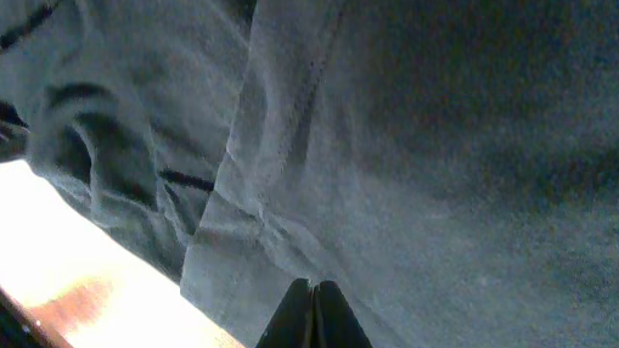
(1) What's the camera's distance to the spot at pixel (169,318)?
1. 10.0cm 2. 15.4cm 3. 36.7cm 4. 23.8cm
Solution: 4
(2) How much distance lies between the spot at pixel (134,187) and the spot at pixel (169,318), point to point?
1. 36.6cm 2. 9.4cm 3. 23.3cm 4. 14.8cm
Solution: 2
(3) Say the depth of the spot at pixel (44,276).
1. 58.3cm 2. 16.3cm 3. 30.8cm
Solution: 3
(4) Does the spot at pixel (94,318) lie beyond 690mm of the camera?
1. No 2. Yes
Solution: 1
